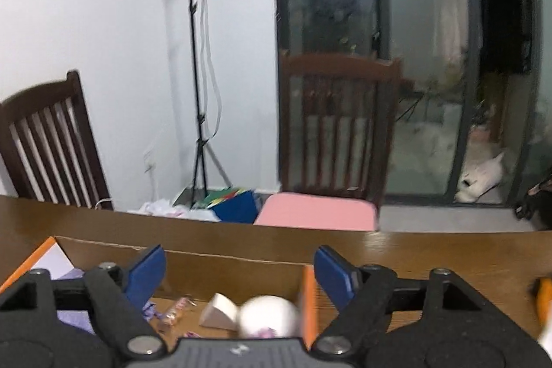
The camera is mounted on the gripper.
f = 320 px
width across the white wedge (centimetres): 3.6
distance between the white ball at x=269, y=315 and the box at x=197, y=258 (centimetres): 10.1
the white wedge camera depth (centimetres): 31.5
